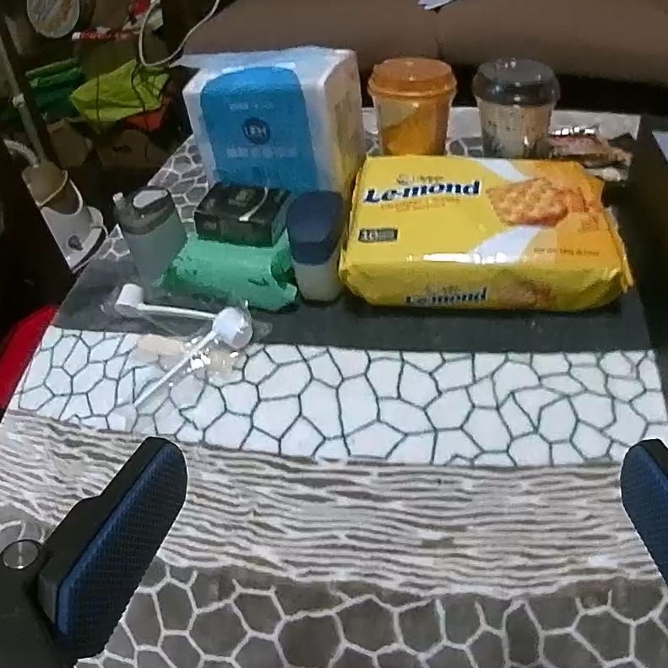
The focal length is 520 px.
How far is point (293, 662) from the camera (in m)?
0.24
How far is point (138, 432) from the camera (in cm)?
34.6
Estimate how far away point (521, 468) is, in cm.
32.0
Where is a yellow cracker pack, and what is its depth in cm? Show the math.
Position in the image: (440, 230)
Edges: (350, 229), (618, 236)
Size in pixels = √((618 - 350)² + (236 - 229)²) = 268 px
Actual size ≈ 21.2 cm
Distance = focal length · actual size / size in pixels = 520 · 21.2 / 268 = 41.1 cm
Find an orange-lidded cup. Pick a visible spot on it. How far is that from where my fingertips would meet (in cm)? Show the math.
Where the fingertips would meet: pixel (401, 432), depth ≈ 13.1 cm
Orange-lidded cup: pixel (412, 92), depth ≈ 43.1 cm
Forward = object depth - fingertip depth = 43.1 - 13.1 = 30.0 cm
Right of the fingertips ≈ 0.9 cm
Down from the fingertips ≈ -21.2 cm
Straight-line distance = √(forward² + right² + down²) = √(30.0² + 0.9² + (-21.2)²) = 36.7 cm
